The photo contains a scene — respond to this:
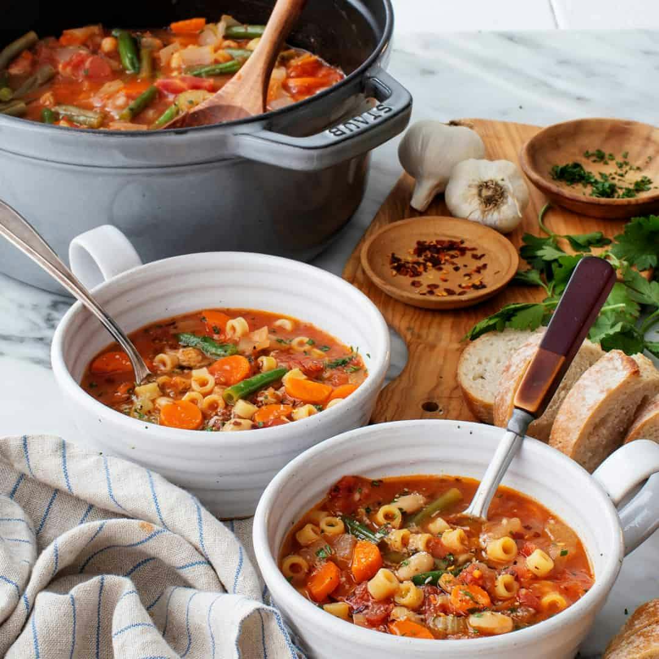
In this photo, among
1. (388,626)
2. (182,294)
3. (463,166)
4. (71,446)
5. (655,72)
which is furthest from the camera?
(655,72)

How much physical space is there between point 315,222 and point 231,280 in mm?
389

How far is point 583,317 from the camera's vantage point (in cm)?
204

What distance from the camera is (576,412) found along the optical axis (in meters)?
2.15

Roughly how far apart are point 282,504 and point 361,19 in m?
1.85

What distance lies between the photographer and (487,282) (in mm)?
2863

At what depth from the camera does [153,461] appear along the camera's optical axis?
2074mm

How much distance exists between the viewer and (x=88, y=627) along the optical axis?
5.99ft

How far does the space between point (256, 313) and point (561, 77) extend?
2211 millimetres

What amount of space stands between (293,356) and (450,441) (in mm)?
539

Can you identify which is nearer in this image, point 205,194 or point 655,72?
point 205,194

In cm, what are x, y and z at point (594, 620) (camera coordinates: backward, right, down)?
(-186, 49, 53)

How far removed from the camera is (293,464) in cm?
187

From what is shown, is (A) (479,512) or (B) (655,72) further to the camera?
(B) (655,72)

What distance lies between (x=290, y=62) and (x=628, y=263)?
1330 millimetres

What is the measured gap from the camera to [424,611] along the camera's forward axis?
1.72 m

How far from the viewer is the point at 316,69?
134 inches

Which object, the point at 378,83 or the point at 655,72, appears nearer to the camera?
the point at 378,83

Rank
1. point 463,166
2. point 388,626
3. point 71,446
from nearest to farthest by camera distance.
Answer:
point 388,626 < point 71,446 < point 463,166

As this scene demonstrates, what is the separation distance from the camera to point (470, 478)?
6.56 ft

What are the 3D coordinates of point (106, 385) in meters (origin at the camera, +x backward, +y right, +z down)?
(-2.29, -0.50, 0.13)

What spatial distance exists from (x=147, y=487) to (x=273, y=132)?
2.94 feet

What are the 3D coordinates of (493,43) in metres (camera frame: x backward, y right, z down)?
(-4.39, 0.71, -1.24)
